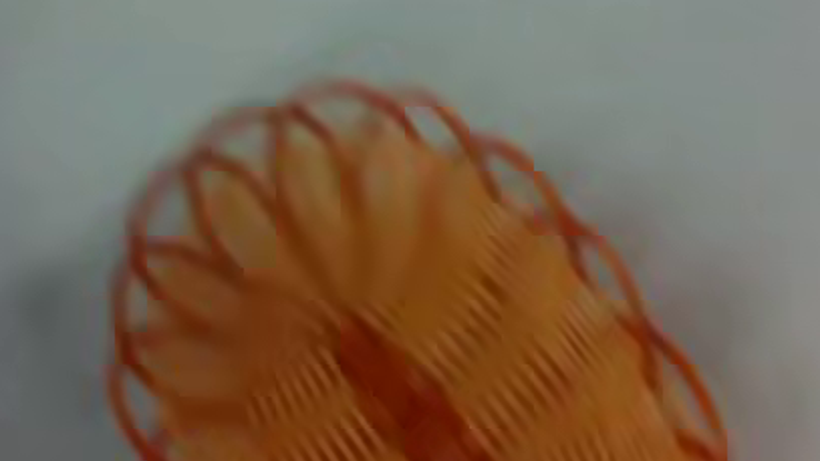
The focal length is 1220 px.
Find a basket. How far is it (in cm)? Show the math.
Location: (377, 335)
Edge pixels: (115, 353), (679, 350)
Size in pixels = sqrt((679 - 115)^2 + (353 - 350)^2) = 564 px
Actual size ≈ 14.3 cm
Depth = focal length * actual size / size in pixels = 1220 * 14.3 / 564 = 30.9 cm
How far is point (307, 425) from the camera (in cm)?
32.1
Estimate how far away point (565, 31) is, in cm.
35.9
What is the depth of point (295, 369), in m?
0.33
